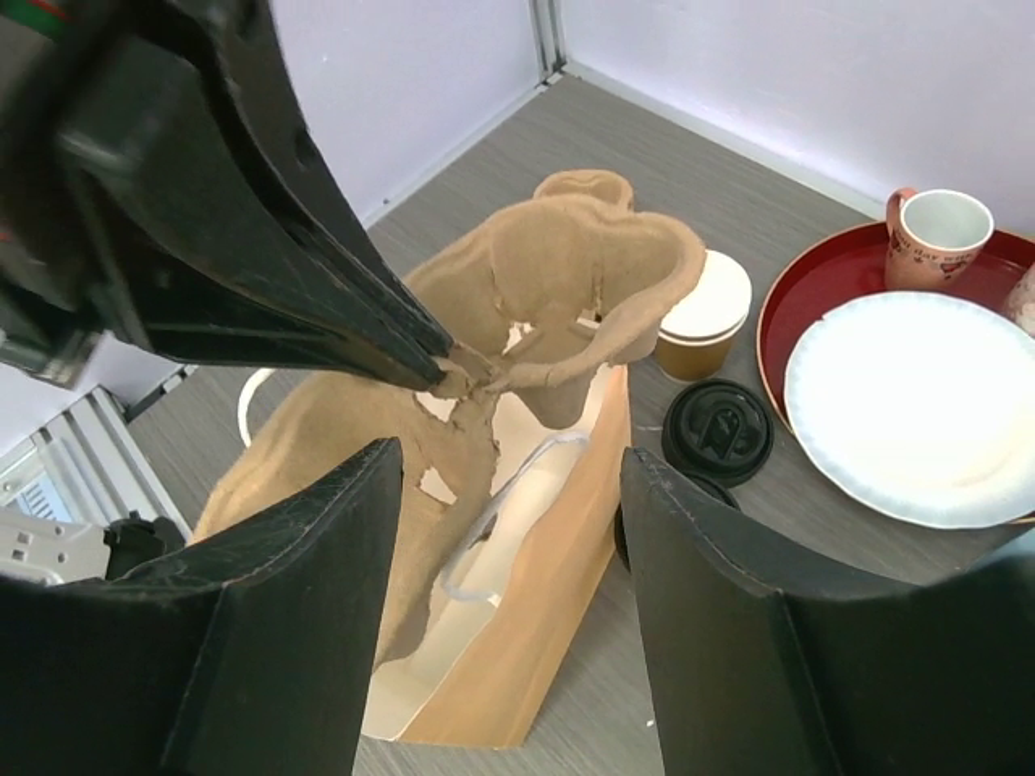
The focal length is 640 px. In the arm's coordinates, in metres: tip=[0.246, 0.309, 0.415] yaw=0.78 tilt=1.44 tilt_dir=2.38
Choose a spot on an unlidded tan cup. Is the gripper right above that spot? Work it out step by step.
Unlidded tan cup: at (702, 324)
Where the gripper would land: (614, 684)
Gap right in the picture: about 0.093 m
Gap up in the picture: about 0.245 m
Picture right, in the arm's axes = (cos(yaw), sin(yaw)) = (cos(0.78), sin(0.78)) = (0.711, 0.703)
Picture up, in the arm's axes = (-sin(yaw), cos(yaw)) = (-0.703, 0.711)
Move = gap right * picture right + gap up * picture up = 0.093 * (0.711, 0.703) + 0.245 * (-0.703, 0.711) = (-0.106, 0.240) m
Goal = tip + move = (0.246, 0.309) + (-0.106, 0.240) = (0.140, 0.549) m
Distance to move = sqrt((-0.106)^2 + 0.240^2) = 0.262 m
Lined up (within 0.02 m)? 0.262 >= 0.02, so no
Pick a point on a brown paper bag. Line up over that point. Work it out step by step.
Brown paper bag: at (558, 291)
Where the gripper would land: (614, 684)
Gap right in the picture: about 0.006 m (measured parallel to the ground, though from here the point appears left of the landing spot)
Gap up in the picture: about 0.110 m
Picture right, in the arm's axes = (cos(yaw), sin(yaw)) = (cos(0.78), sin(0.78)) = (0.711, 0.703)
Picture up, in the arm's axes = (-sin(yaw), cos(yaw)) = (-0.703, 0.711)
Move = gap right * picture right + gap up * picture up = 0.006 * (0.711, 0.703) + 0.110 * (-0.703, 0.711) = (-0.073, 0.082) m
Goal = tip + move = (0.246, 0.309) + (-0.073, 0.082) = (0.173, 0.391) m
Distance to move = sqrt((-0.073)^2 + 0.082^2) = 0.110 m
Lined up to begin with (within 0.02 m)? 0.110 >= 0.02, so no
